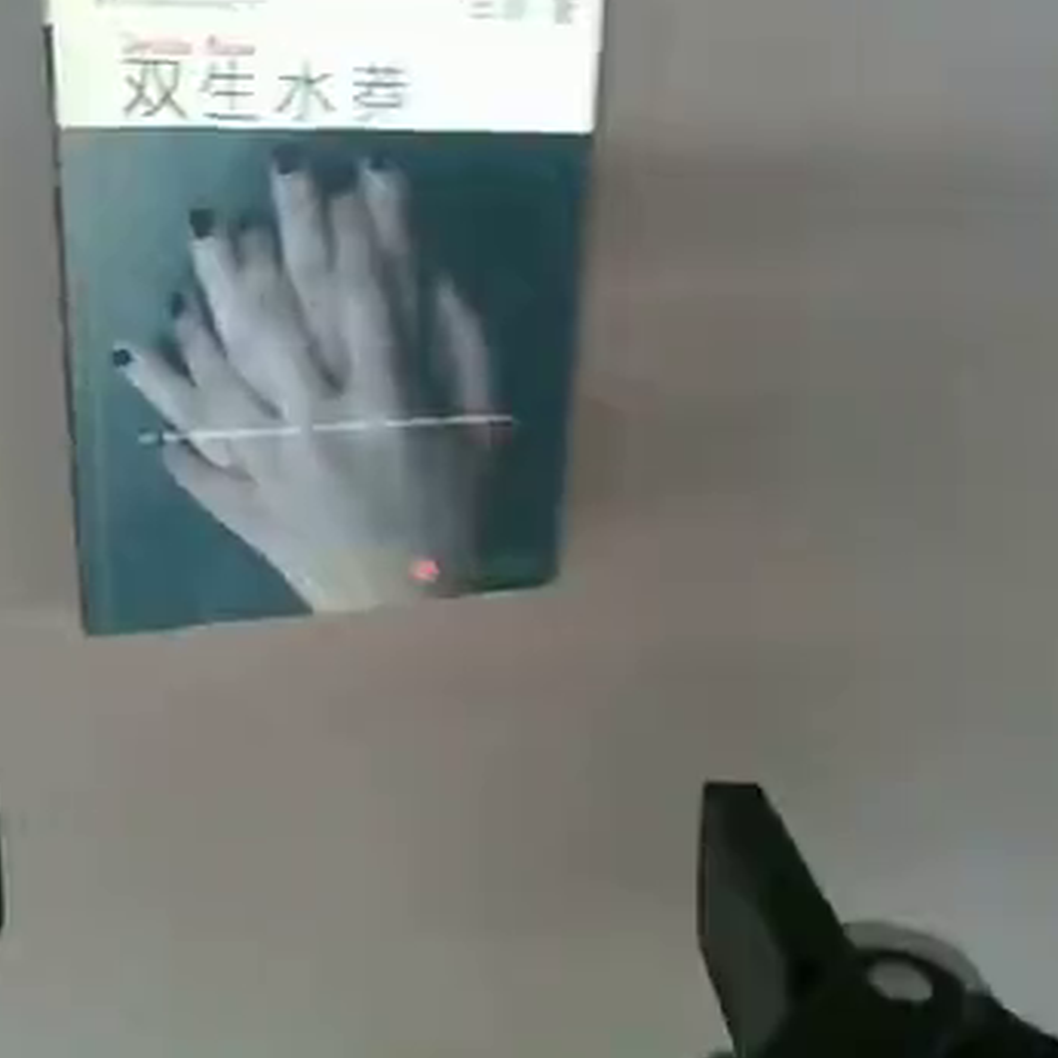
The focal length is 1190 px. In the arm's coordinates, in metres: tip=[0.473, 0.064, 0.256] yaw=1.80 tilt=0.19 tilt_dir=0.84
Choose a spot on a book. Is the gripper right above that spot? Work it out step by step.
Book: at (323, 151)
Where the gripper would land: (323, 366)
Offset right in the image ≈ 0.002 m
Offset up in the image ≈ 0.067 m
Image right, in the arm's axes = (cos(yaw), sin(yaw)) = (cos(1.80), sin(1.80)) = (-0.227, 0.974)
Image up, in the arm's axes = (-sin(yaw), cos(yaw)) = (-0.974, -0.227)
Move = offset right × image right + offset up × image up = 0.002 × (-0.227, 0.974) + 0.067 × (-0.974, -0.227) = (-0.066, -0.013) m
New position = tip + move = (0.473, 0.064) + (-0.066, -0.013) = (0.407, 0.051) m
Distance to move = √((-0.066)² + (-0.013)²) = 0.067 m
Lined up (within 0.02 m)? 0.067 ≥ 0.02, so no
